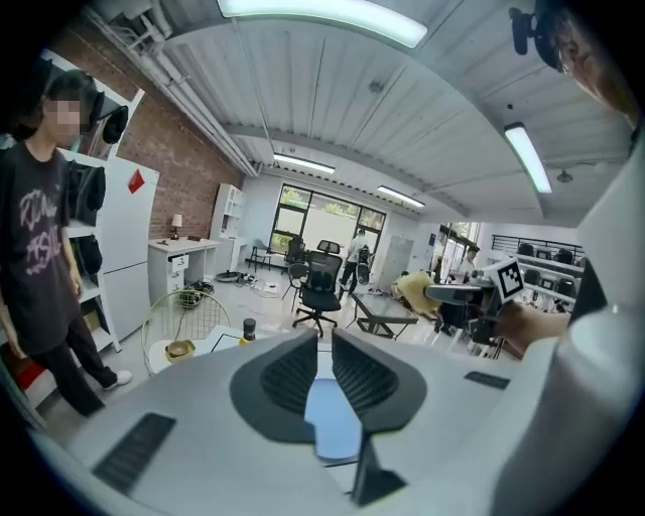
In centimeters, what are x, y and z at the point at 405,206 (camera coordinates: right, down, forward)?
(277.6, -171.4, 457.9)

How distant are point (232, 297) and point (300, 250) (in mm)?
2547

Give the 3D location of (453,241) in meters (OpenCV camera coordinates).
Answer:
(4.757, -0.582, 4.541)

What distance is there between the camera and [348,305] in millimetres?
3035

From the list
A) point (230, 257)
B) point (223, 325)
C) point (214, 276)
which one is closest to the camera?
point (223, 325)

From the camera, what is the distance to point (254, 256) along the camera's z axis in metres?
4.092

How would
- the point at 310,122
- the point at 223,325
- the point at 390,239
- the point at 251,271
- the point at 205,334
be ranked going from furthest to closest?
the point at 390,239, the point at 251,271, the point at 310,122, the point at 223,325, the point at 205,334

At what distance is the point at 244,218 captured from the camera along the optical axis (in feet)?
13.360

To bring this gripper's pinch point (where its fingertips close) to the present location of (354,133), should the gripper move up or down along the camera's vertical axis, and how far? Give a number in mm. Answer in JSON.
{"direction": "up", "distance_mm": 1956}

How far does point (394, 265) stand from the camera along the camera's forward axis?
4.658 metres

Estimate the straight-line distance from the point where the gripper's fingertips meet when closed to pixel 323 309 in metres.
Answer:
1.772

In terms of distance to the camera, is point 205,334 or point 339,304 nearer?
point 205,334

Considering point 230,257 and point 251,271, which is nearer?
point 230,257

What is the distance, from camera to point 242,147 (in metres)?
2.940

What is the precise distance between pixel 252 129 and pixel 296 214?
271.2 centimetres

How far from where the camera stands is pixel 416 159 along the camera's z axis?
6.797 ft

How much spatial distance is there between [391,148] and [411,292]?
2717 millimetres

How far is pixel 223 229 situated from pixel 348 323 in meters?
3.426

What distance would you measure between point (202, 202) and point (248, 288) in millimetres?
1937

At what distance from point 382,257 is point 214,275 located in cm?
456.8

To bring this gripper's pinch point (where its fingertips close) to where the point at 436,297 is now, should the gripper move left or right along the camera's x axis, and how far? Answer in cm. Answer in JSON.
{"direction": "right", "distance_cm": 20.3}

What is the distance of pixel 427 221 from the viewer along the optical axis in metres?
4.419

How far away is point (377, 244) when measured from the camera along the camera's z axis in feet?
16.382

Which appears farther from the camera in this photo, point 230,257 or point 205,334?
point 230,257

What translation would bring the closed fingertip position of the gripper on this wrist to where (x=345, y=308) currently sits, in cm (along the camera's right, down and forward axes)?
(43.4, 95.5, 275.2)

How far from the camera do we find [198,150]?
1.791 metres

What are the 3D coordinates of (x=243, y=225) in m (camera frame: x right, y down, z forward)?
(-2.298, -0.934, 4.091)
